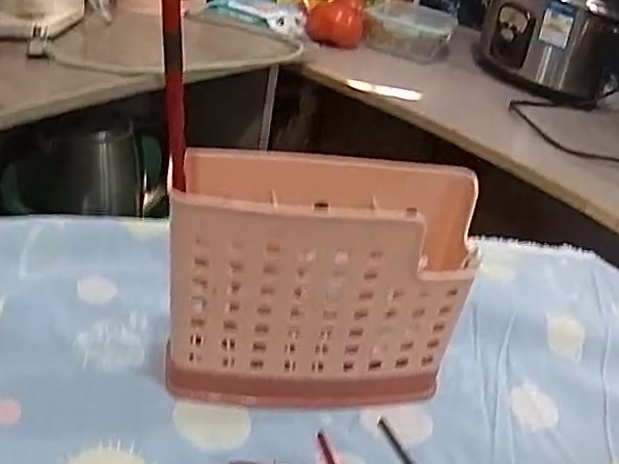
Operator: The pink perforated holder near <322, 281> width?
Robot: 17.9 centimetres
Operator: Distance between the pink perforated holder near <322, 281> and the light blue cloth near <4, 441> please
Robot: 21.4 centimetres
Operator: Can you tell how far the light blue cloth is from the camera?
Robot: 36.8 centimetres
